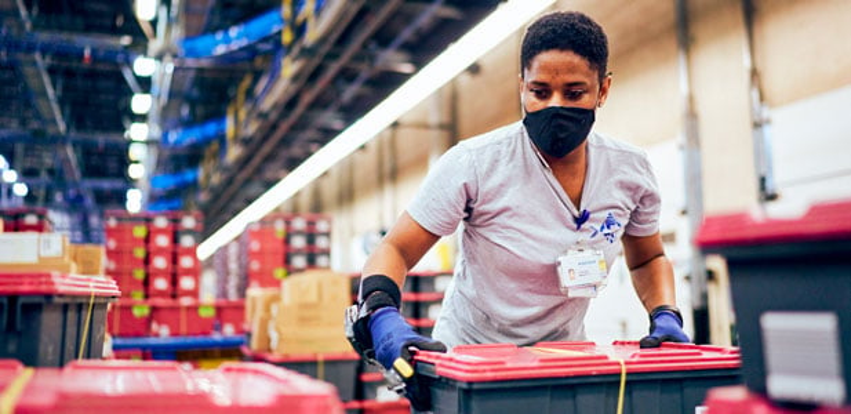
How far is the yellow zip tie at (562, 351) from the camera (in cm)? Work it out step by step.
Edge pixels: (532, 348), (587, 354)
Real size: about 12.1 cm
Apparent size = sqrt((587 - 532)^2 + (354 - 348)^2) = 55 px
Focal length: about 730 px
Distance from the camera = focal length * real size / apparent size = 730 * 12.1 / 55 = 160.6 cm
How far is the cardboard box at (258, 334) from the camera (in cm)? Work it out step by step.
Edge pixels: (260, 317), (260, 352)
Real size: about 32.3 cm
Apparent size = 352 - 317 = 35 px
Distance from the camera = focal length * real size / apparent size = 730 * 32.3 / 35 = 673.7 cm
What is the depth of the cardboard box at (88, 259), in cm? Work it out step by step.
Edge pixels: (71, 259), (105, 259)
Real size: about 24.2 cm
Apparent size = 105 - 71 = 34 px
Distance from the camera = focal length * real size / apparent size = 730 * 24.2 / 34 = 519.6 cm
